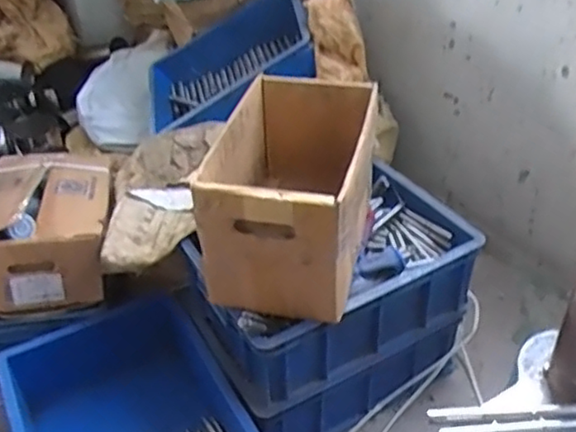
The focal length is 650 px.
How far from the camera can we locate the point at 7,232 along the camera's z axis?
1003 mm

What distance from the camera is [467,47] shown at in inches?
52.02

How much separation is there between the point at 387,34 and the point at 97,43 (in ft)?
3.064

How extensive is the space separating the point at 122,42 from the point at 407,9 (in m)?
0.875

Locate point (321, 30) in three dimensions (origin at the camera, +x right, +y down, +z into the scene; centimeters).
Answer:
(6.5, -36.6, 126.4)

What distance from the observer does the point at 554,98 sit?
3.904 feet

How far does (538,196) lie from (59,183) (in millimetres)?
930

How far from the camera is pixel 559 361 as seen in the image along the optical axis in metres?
0.571

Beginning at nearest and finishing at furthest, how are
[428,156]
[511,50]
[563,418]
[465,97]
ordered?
[563,418] < [511,50] < [465,97] < [428,156]

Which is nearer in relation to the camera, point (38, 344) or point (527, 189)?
point (38, 344)

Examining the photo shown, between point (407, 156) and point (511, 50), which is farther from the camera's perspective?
point (407, 156)

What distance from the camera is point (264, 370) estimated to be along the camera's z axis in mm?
902

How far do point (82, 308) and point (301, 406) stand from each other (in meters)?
0.414

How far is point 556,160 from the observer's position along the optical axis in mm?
1238

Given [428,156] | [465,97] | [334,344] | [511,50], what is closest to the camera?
[334,344]

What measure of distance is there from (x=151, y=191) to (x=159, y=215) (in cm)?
7.2

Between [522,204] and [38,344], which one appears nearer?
[38,344]

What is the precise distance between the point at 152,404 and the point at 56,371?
0.170 metres

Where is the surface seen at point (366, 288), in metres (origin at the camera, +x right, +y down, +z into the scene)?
(0.111, 0.103, 0.919)

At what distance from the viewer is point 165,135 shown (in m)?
1.310

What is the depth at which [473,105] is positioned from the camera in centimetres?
136.6

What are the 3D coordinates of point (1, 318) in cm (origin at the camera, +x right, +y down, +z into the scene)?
(-46.9, 16.7, 105.8)

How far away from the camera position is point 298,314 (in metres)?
0.873
